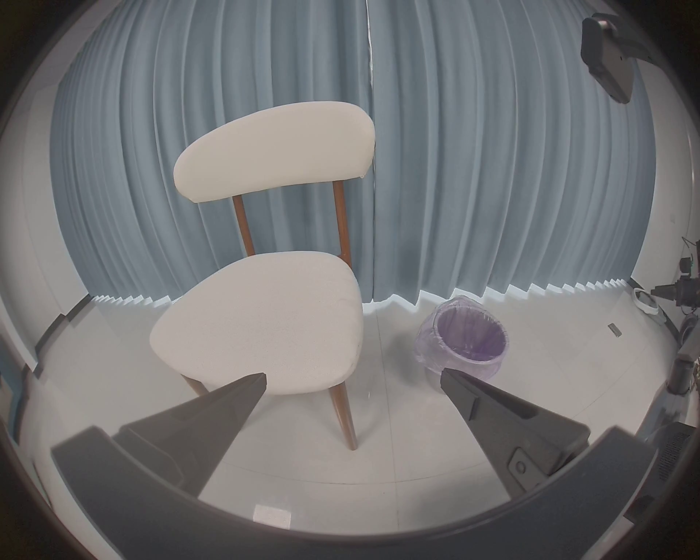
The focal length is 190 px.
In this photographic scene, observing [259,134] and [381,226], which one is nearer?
[259,134]

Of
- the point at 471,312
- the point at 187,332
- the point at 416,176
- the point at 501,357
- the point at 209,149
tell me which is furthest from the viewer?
the point at 416,176

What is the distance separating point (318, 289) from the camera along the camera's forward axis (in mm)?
337

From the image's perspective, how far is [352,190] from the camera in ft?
2.202

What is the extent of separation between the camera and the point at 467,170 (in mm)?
589

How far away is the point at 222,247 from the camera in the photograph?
0.774 m

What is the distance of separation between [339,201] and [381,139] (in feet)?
1.021

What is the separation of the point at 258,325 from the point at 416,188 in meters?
0.698

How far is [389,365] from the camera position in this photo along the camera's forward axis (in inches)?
25.68

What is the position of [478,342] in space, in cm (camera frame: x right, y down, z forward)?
(41.8, 20.3, 52.7)

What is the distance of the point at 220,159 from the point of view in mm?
326

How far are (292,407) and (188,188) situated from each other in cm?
70.2

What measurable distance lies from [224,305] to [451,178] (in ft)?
2.795

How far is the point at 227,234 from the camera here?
75.1 centimetres

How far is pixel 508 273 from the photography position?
0.833 metres

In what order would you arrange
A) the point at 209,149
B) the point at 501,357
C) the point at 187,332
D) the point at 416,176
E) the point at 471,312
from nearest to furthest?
the point at 187,332
the point at 209,149
the point at 501,357
the point at 471,312
the point at 416,176

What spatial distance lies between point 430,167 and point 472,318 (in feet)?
1.769

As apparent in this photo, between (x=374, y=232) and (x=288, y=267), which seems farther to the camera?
(x=374, y=232)

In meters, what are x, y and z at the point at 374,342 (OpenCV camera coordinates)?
(0.099, 0.255, 0.751)

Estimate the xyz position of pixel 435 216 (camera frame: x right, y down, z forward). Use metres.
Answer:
(0.376, -0.282, 0.768)

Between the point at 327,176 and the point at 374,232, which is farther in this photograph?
the point at 374,232

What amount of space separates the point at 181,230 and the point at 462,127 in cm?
127.4

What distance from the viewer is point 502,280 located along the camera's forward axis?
0.872 meters
